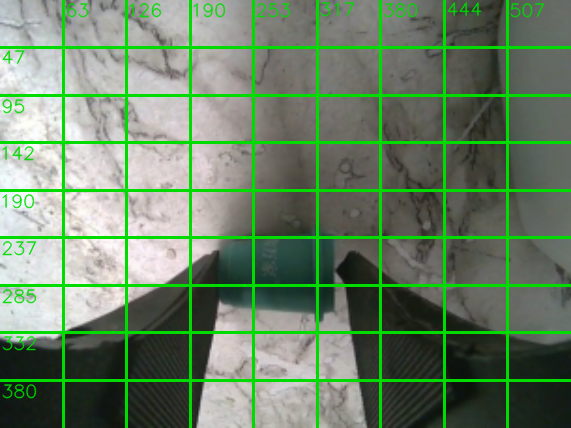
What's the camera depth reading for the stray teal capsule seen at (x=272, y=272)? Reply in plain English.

The stray teal capsule seen at (x=272, y=272) sits about 134 mm away.

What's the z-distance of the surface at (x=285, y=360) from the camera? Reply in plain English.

The camera is 185 mm from the surface at (x=285, y=360).

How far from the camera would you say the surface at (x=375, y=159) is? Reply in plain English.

It's roughly 151 mm from the lens.

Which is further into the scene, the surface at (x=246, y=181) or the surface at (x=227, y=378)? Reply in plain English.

The surface at (x=227, y=378), by depth.

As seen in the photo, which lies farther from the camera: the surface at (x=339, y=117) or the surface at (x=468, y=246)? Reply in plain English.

That would be the surface at (x=468, y=246).

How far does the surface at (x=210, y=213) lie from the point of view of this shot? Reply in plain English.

Around 151 mm.

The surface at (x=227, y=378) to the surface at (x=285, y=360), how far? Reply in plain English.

Looks like 30 mm.

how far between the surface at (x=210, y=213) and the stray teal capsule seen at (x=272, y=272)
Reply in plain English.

The distance is about 37 mm.

